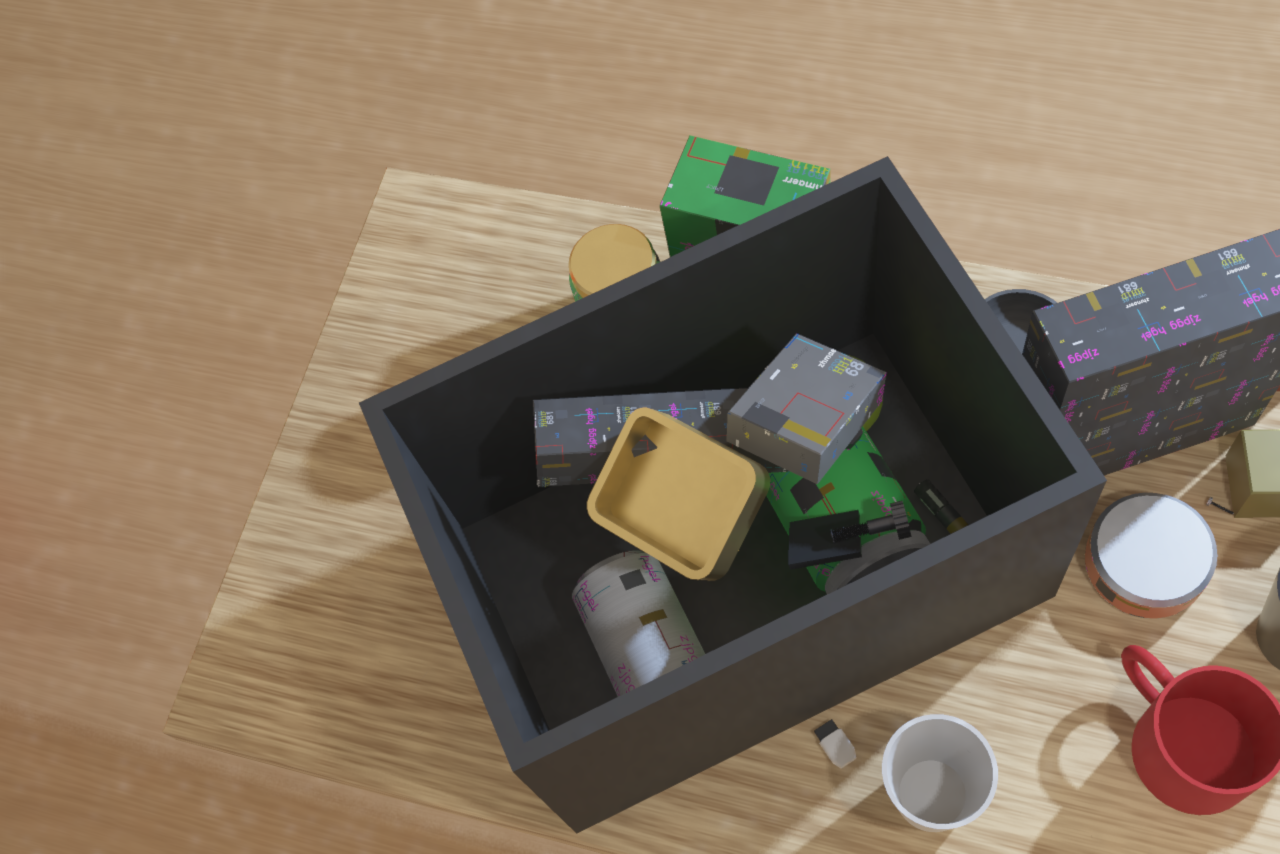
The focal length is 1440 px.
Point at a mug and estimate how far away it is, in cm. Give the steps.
Pixel: (1203, 734)
Endpoints: (1200, 667), (1200, 814)
Size in the image = 814 - 667 = 147 px
Real size ≈ 9.6 cm
Depth = focal length × real size / size in the image = 1440 × 9.6 / 147 = 94.0 cm
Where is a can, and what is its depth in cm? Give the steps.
Pixel: (1150, 555)
Endpoints: (1120, 610), (1180, 501)
Size in the image = √((1180 - 1120)² + (610 - 501)²) = 124 px
Real size ≈ 8.9 cm
Depth = focal length × real size / size in the image = 1440 × 8.9 / 124 = 103.4 cm
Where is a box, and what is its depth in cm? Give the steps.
Pixel: (805, 408)
Endpoints: (762, 372), (850, 441)
Size in the image = √((850 - 762)² + (441 - 372)²) = 112 px
Real size ≈ 7.2 cm
Depth = focal length × real size / size in the image = 1440 × 7.2 / 112 = 92.6 cm
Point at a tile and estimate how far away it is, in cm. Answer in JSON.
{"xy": [819, 540], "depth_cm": 93.3}
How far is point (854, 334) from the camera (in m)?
1.123
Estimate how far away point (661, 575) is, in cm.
102.3
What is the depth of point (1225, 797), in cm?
90.2
